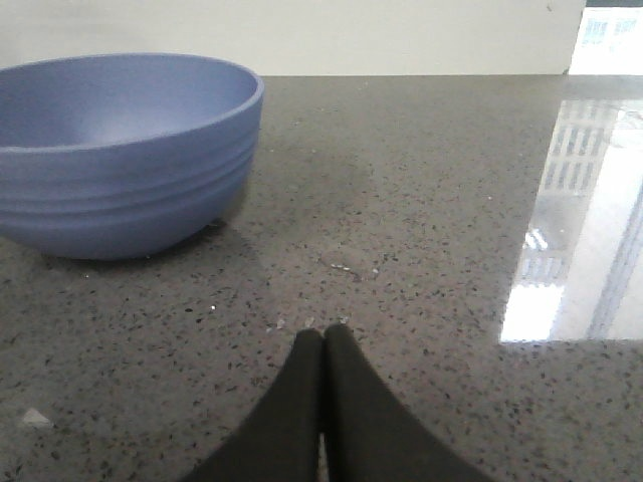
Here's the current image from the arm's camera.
Q: How far is the bowl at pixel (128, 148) from me, looking through this camera? A rough figure will do.
A: 175 millimeters
Q: Work out how much the end effector should move sideways and vertically to point at the bowl. A rough figure will do.
A: Left: 69 millimeters / up: 37 millimeters
